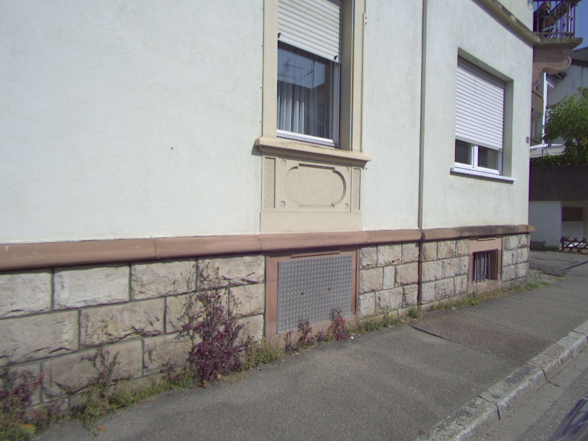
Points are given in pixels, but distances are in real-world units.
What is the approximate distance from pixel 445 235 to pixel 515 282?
2.69 m

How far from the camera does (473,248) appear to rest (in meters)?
5.72

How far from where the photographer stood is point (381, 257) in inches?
170

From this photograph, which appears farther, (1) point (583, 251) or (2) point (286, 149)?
(1) point (583, 251)

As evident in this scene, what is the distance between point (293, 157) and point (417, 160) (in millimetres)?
2141

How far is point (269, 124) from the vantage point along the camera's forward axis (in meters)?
4.05

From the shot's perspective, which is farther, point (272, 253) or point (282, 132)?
point (282, 132)

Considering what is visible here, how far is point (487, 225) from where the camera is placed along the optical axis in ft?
19.4

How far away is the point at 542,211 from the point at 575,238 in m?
3.05

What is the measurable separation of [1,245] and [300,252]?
7.47ft

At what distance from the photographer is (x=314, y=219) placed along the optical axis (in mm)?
3735

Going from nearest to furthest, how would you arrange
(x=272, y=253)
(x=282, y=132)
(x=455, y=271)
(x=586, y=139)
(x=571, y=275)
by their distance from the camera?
(x=272, y=253) < (x=282, y=132) < (x=455, y=271) < (x=571, y=275) < (x=586, y=139)

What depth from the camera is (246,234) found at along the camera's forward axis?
3174mm

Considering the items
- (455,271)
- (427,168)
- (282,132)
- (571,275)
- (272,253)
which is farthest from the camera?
(571,275)

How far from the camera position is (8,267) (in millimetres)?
2143

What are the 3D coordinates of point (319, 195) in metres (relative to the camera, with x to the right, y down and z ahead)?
(0.26, -0.26, 3.81)

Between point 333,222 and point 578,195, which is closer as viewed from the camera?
point 333,222

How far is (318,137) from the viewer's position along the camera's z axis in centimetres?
448

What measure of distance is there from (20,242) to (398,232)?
12.0ft

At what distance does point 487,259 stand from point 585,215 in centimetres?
1548

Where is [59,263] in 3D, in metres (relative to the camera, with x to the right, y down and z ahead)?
(-1.45, 0.25, 2.29)

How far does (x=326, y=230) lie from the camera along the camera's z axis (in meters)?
3.83

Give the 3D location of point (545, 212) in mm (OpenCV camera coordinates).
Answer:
(10030, -305, 14491)
